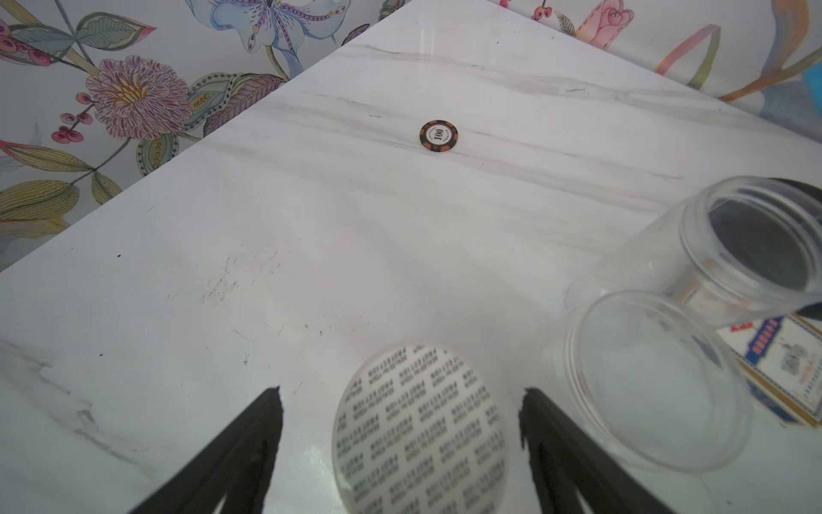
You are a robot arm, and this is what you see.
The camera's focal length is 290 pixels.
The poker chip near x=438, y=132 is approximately 3.9 centimeters in width.
